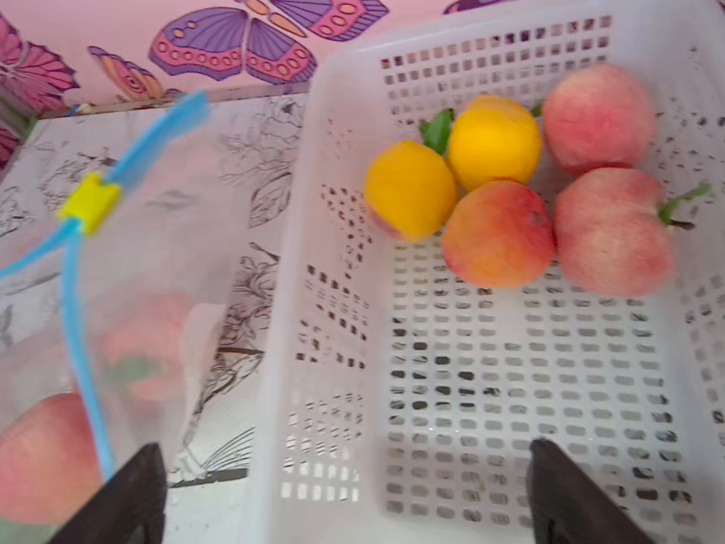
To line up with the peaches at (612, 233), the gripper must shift right.
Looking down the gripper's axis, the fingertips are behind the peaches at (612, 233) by 0.17 meters.
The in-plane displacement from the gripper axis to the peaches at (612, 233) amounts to 0.16 meters right and 0.04 meters down.
